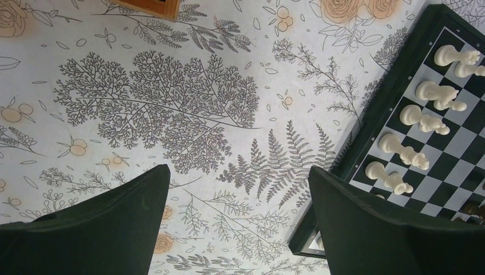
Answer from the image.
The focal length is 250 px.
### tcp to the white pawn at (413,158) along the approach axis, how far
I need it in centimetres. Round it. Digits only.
4

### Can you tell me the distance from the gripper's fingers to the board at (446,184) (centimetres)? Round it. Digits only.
29

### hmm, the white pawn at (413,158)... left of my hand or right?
right

